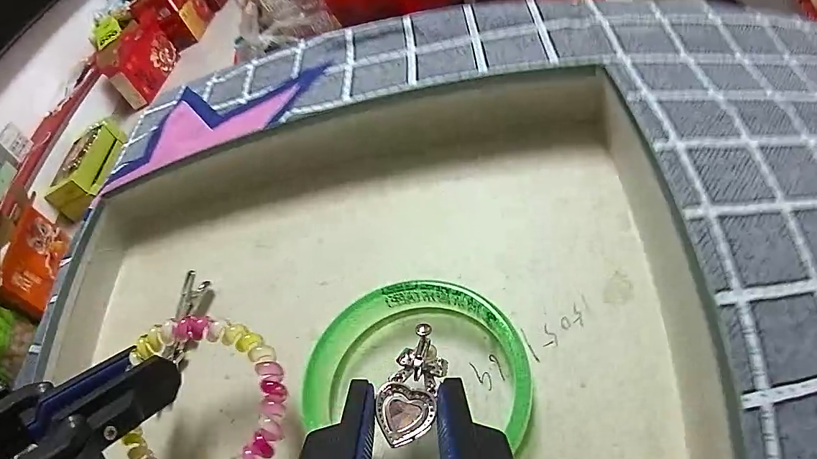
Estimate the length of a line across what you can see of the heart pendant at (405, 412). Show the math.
True size ≈ 1.7 cm
Endpoints: (405, 385), (405, 444)
Size in pixels = 444 − 385 = 59 px
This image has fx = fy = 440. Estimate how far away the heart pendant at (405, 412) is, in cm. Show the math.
Depth = focal length × true size / size in pixels = 440 × 1.7 / 59 = 12.7 cm
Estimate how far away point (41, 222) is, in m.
1.149
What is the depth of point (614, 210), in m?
0.161
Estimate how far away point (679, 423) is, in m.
0.117
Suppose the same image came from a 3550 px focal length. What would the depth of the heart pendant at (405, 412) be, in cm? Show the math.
Depth = focal length × true size / size in pixels = 3550 × 1.7 / 59 = 102.3 cm
